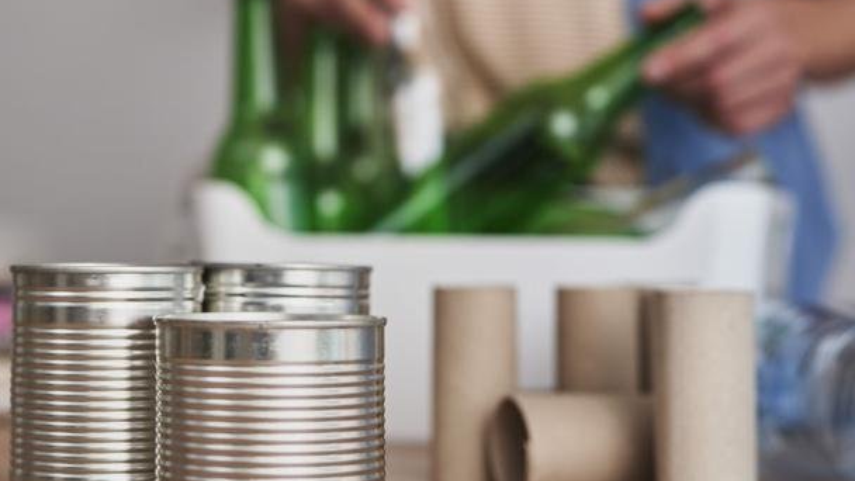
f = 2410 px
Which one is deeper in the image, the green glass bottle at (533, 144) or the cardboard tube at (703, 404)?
the green glass bottle

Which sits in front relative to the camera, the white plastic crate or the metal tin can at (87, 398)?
the metal tin can

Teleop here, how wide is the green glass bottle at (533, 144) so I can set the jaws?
approx. 6 centimeters

